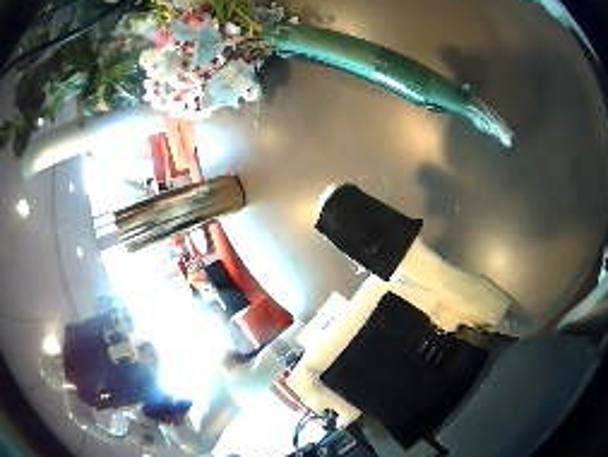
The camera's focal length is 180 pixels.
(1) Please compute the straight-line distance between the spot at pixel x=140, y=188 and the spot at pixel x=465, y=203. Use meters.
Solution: Looks like 5.495 meters.
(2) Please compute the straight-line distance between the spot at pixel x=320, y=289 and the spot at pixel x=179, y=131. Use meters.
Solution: Looks like 2.083 meters.
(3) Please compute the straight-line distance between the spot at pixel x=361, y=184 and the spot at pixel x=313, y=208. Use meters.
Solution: Looks like 0.091 meters.
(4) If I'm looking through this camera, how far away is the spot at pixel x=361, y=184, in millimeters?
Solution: It's 214 millimeters away.
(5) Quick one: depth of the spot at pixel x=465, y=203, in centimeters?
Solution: The spot at pixel x=465, y=203 sits about 14.4 centimeters away.
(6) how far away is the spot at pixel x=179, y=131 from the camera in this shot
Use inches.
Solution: It's 58.1 inches away.
